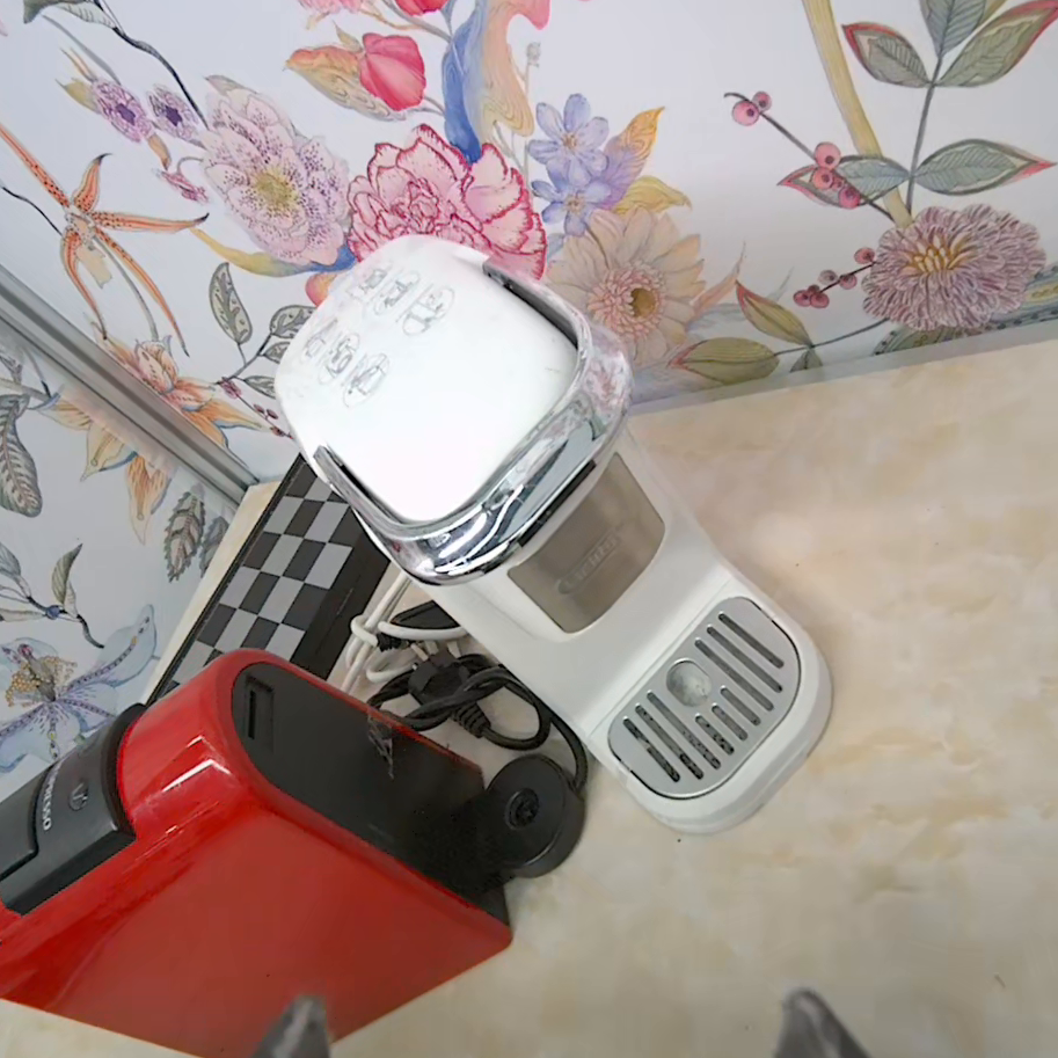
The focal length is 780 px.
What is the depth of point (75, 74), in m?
0.49
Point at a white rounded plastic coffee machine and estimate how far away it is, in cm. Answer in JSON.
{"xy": [450, 389], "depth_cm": 24.4}
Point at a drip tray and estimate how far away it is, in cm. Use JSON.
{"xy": [712, 699], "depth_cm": 39.4}
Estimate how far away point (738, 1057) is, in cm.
32.8
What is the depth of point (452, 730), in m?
0.51
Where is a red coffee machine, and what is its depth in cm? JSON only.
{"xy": [248, 853], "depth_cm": 31.5}
